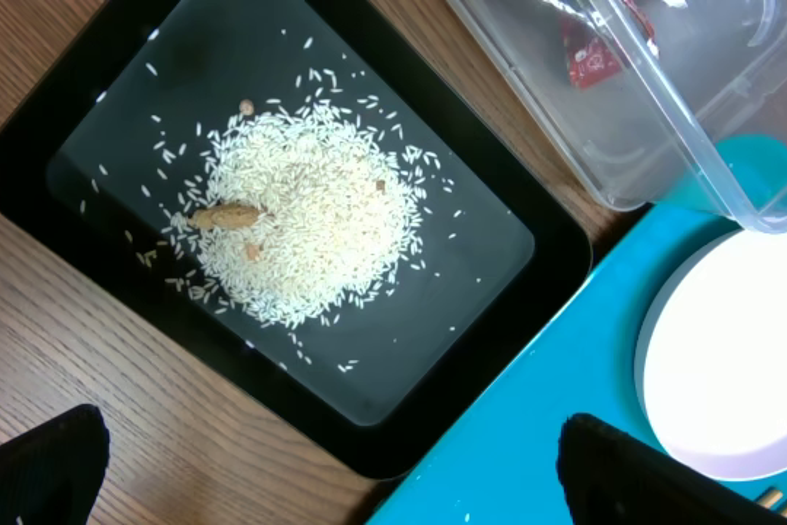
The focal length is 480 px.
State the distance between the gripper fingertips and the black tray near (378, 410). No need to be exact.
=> approx. 220 mm
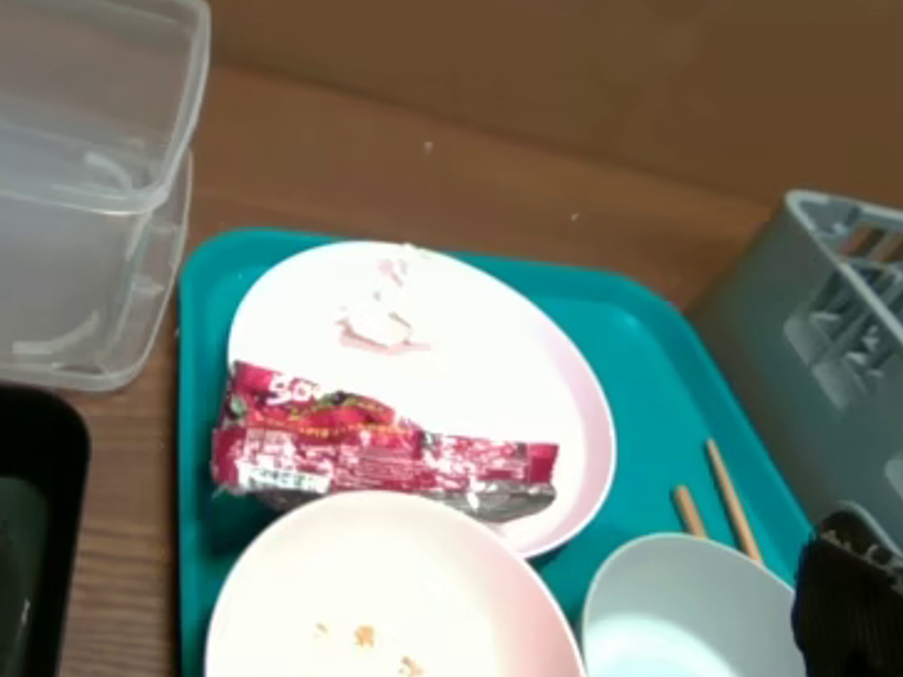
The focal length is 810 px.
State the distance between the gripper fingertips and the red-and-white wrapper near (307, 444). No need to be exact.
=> approx. 203 mm
